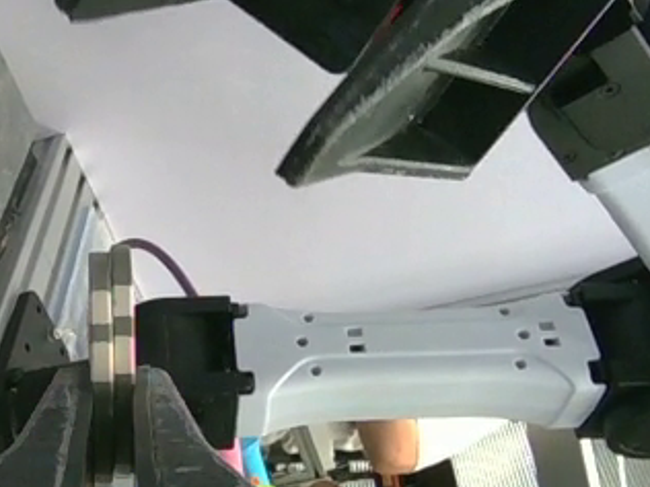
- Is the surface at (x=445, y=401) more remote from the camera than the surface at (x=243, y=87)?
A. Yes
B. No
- B. No
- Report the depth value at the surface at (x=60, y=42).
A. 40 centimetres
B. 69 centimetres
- B. 69 centimetres
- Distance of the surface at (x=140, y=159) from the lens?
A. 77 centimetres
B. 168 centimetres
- A. 77 centimetres
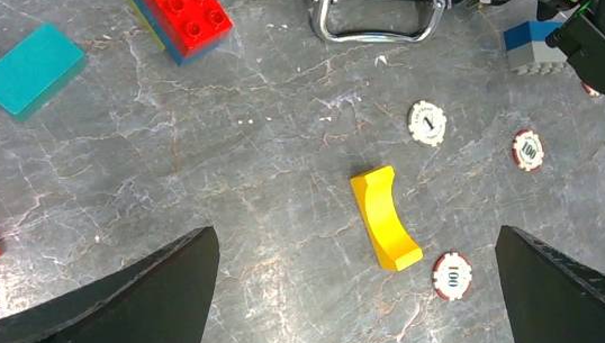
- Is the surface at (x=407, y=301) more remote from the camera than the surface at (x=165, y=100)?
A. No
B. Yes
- B. Yes
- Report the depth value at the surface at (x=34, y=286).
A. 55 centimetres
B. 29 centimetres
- B. 29 centimetres
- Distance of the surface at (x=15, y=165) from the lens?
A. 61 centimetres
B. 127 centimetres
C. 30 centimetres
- C. 30 centimetres
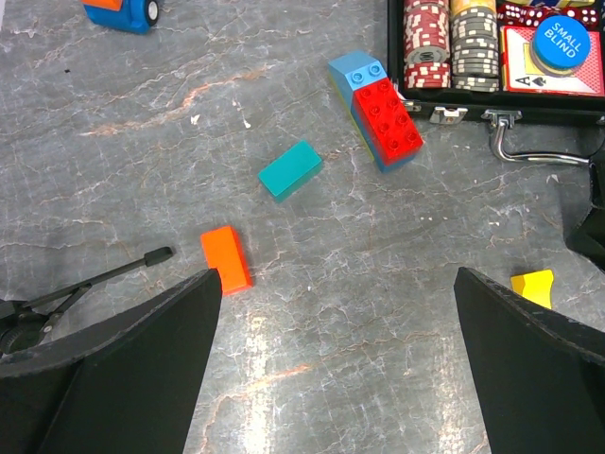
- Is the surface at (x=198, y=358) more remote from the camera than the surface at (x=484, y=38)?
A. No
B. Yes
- A. No
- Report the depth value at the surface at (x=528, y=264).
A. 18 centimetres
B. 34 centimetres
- B. 34 centimetres
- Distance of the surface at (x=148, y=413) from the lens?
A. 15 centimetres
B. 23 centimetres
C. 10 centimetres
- C. 10 centimetres
